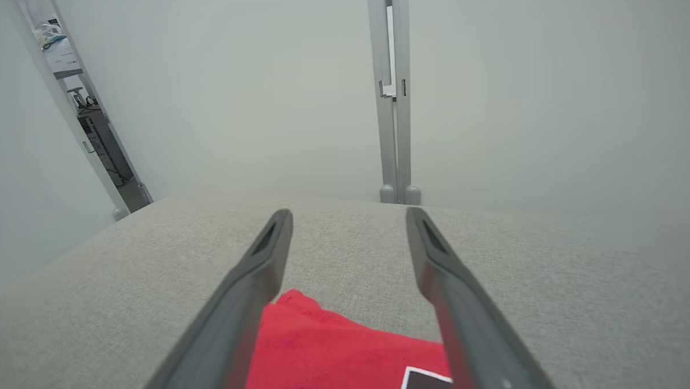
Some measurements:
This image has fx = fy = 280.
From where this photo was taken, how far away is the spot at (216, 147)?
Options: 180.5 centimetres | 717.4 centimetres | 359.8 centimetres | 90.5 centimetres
90.5 centimetres
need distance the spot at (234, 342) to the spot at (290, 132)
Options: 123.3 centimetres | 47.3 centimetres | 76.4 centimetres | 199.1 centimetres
76.4 centimetres
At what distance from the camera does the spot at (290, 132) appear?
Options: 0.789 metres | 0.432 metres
0.789 metres
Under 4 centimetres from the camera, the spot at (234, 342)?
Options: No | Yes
No
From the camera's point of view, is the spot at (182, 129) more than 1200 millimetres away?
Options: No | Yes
No
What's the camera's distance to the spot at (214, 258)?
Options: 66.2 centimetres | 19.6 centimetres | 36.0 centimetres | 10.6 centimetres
36.0 centimetres
